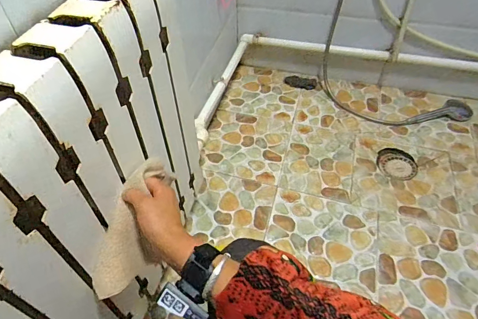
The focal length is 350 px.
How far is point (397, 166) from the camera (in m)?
1.151
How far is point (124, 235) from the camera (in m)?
0.507
